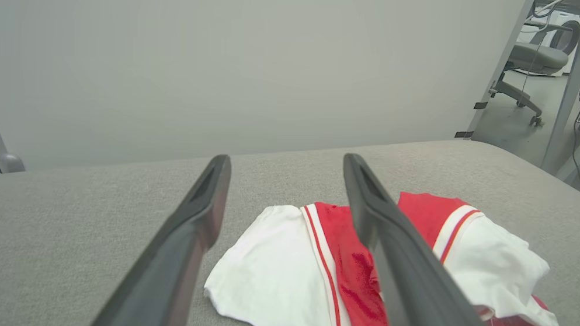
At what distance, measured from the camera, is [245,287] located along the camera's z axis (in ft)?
0.853

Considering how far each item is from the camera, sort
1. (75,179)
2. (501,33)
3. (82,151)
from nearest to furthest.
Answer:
(75,179) → (82,151) → (501,33)

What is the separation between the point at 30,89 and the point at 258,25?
1.530 feet

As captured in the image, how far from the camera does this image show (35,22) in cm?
45.1

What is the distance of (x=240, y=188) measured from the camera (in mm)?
383

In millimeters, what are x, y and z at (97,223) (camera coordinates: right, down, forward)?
(-208, 66, 300)

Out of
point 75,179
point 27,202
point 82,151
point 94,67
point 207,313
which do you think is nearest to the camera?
point 207,313

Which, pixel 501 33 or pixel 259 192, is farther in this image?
pixel 501 33

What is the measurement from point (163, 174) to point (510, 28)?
2.799ft

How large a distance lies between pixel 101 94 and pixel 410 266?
65.5cm

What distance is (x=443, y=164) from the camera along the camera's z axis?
1.709 feet

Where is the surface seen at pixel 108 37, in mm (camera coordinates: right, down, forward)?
(-339, -234, 495)

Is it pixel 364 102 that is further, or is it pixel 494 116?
pixel 494 116

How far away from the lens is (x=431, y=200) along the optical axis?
29.3 centimetres

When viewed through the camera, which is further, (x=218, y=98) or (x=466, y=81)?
(x=466, y=81)

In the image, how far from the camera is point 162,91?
1.886 feet

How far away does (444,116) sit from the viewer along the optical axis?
0.800 metres

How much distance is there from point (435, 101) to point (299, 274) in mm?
668

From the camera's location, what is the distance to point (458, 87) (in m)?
0.755

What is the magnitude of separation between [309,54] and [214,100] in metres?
0.232

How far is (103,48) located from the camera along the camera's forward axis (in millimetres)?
502

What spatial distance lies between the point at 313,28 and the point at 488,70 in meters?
0.499

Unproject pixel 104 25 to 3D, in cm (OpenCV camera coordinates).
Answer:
(-33.8, -25.2, 48.2)
